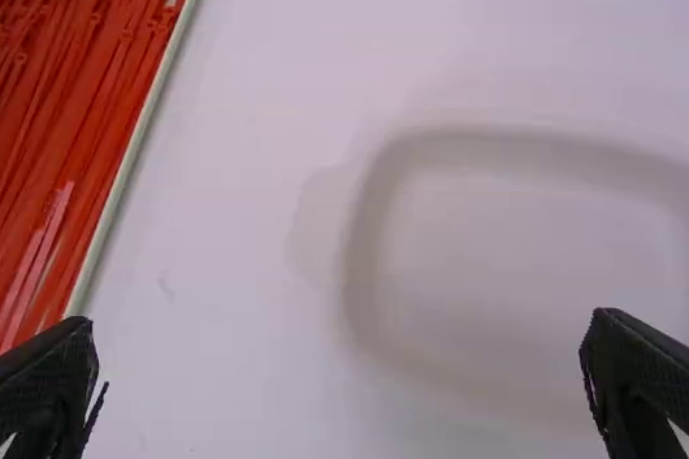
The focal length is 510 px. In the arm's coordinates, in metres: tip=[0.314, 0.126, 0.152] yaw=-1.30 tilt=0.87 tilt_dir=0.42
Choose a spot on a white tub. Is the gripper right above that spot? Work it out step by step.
White tub: at (520, 254)
Spot straight below the gripper: (409, 361)
Offset right in the image ≈ 0.063 m
Offset up in the image ≈ 0.053 m
Image right, in the arm's axes = (cos(yaw), sin(yaw)) = (cos(-1.30), sin(-1.30)) = (0.267, -0.964)
Image up, in the arm's axes = (-sin(yaw), cos(yaw)) = (0.964, 0.267)
Move = offset right · image right + offset up · image up = 0.063 · (0.267, -0.964) + 0.053 · (0.964, 0.267) = (0.068, -0.047) m
Target = tip + move = (0.314, 0.126) + (0.068, -0.047) = (0.382, 0.079) m
Length of the move = √(0.068² + (-0.047)²) = 0.083 m
Lined up (within 0.02 m)? 0.083 ≥ 0.02, so no
